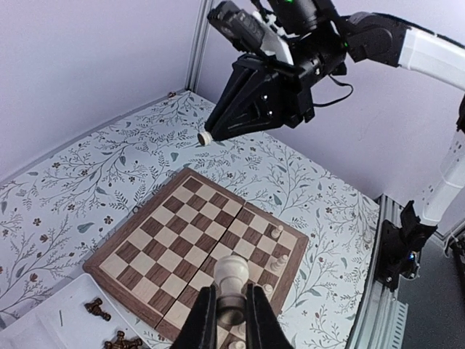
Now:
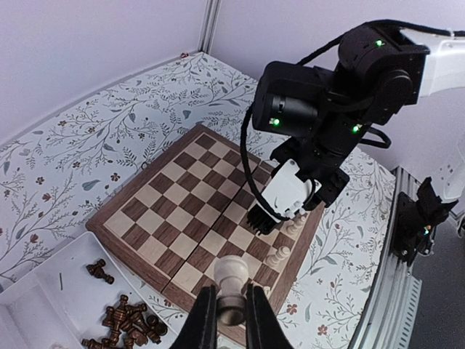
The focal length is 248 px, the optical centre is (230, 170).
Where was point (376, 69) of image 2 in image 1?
moved
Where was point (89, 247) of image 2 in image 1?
[86, 287]
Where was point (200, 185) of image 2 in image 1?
[188, 228]
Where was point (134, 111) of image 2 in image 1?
[125, 154]
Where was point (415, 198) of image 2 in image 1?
[400, 225]
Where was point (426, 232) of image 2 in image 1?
[411, 256]
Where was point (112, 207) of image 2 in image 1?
[106, 250]
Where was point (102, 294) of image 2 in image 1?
[100, 330]
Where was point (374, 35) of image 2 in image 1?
moved
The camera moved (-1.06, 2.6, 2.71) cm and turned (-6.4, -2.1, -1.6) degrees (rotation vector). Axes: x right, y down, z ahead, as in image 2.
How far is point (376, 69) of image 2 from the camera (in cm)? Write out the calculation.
Match in image 1: it moved, so can't triangulate
Depth ~ 16.6 cm
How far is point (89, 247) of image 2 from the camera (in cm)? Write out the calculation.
Match in image 1: (86, 287)
Lens distortion: too large to triangulate
Depth ~ 29.6 cm
